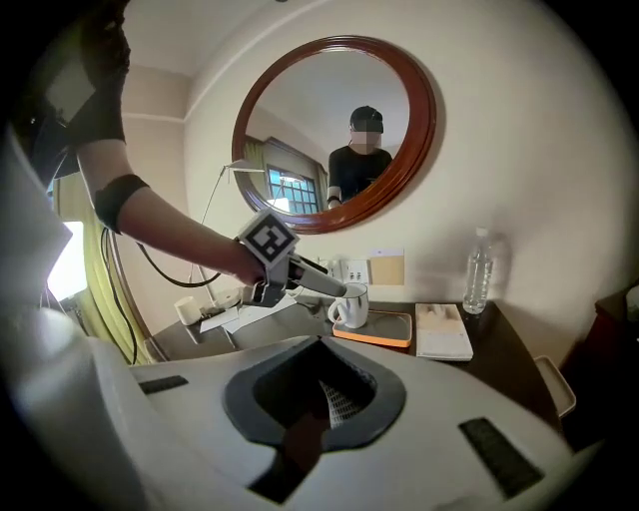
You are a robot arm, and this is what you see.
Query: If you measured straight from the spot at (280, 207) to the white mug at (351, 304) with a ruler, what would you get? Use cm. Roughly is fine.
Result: 44 cm
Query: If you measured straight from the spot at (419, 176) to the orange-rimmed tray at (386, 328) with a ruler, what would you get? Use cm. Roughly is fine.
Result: 40 cm
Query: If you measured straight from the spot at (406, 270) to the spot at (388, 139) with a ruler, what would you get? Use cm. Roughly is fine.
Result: 38 cm
